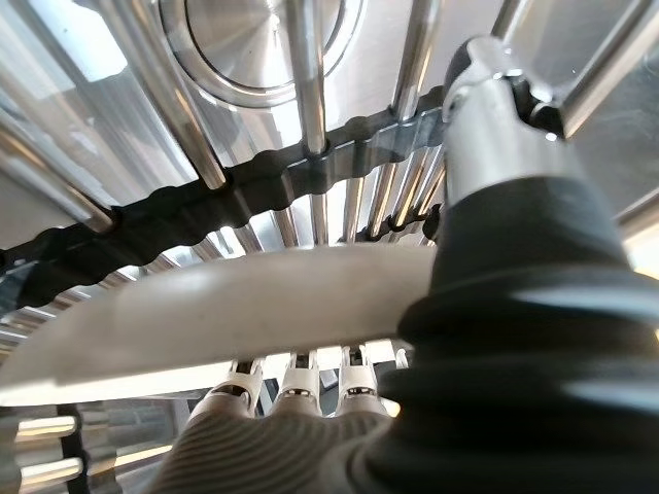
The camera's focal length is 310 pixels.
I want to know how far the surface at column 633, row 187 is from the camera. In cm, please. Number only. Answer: 35.5
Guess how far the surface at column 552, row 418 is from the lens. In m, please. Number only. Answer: 0.041
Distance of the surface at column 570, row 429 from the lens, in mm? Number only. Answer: 41
